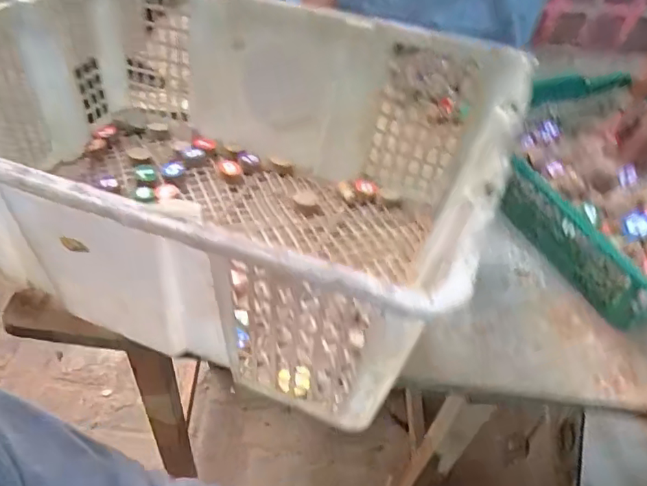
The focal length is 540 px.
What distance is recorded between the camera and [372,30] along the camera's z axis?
1.719 feet

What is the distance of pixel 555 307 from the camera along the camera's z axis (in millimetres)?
515

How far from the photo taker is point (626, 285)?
47.5cm

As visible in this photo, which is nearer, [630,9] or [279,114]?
[279,114]

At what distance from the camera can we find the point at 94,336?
44.2 cm

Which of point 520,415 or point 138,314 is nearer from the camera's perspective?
point 138,314

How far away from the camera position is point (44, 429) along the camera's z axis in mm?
282

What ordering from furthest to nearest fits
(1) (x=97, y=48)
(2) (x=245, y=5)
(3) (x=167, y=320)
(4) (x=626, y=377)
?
(1) (x=97, y=48)
(2) (x=245, y=5)
(4) (x=626, y=377)
(3) (x=167, y=320)

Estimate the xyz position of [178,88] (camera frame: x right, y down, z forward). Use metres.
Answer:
(-0.181, -0.186, 0.671)

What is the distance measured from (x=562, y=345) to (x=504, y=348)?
0.051m

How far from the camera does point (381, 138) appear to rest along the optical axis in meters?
0.593

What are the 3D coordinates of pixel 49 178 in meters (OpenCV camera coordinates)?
(-0.157, -0.037, 0.298)

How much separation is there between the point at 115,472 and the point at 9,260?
7.83 inches

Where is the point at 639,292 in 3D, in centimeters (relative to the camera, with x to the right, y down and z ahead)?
(25.0, 4.2, 46.4)

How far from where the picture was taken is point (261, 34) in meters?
0.566

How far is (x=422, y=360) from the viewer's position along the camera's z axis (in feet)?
1.490

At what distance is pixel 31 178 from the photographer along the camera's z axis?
298 mm

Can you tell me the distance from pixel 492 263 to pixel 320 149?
231 mm

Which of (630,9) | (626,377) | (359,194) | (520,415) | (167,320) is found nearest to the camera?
(167,320)

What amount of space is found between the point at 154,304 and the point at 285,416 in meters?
0.925

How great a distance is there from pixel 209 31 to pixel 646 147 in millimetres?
463

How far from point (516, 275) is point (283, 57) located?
315 mm

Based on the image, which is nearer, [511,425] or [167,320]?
[167,320]
